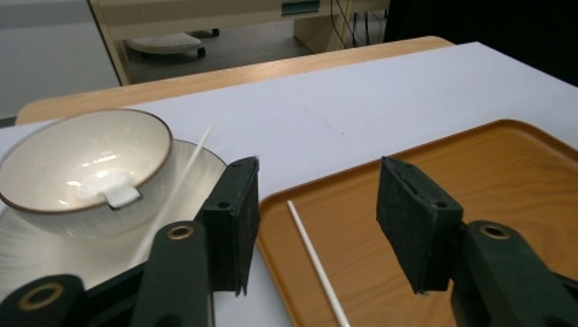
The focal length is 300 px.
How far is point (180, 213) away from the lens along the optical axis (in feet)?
0.850

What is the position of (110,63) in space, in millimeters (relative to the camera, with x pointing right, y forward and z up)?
(-720, 1193, 402)

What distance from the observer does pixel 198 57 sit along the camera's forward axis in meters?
1.719

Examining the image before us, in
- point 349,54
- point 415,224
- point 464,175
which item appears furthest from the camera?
point 349,54

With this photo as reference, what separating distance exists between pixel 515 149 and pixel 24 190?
48.4cm

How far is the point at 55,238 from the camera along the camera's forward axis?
0.234 meters

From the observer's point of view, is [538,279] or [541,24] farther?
[541,24]

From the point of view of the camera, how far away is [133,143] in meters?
0.258

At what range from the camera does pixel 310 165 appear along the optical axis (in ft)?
1.053

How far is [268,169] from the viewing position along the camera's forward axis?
12.35 inches

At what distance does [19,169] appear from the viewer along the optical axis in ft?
0.700

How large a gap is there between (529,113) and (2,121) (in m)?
1.612

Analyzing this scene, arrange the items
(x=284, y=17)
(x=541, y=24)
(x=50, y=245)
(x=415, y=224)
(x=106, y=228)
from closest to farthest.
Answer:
1. (x=415, y=224)
2. (x=106, y=228)
3. (x=50, y=245)
4. (x=541, y=24)
5. (x=284, y=17)

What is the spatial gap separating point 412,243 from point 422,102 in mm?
398

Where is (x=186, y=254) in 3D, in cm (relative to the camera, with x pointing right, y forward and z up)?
(-2.1, 6.0, -1.9)

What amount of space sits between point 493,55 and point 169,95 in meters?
0.589

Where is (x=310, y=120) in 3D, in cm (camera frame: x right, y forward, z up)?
(2.8, 38.1, 5.5)

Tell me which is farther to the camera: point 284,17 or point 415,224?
point 284,17

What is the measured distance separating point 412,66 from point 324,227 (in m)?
0.381

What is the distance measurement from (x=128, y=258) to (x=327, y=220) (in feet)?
0.538

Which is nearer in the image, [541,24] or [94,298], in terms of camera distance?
[94,298]

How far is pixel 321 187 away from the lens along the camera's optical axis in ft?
0.957

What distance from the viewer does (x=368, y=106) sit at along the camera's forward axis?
0.411 meters
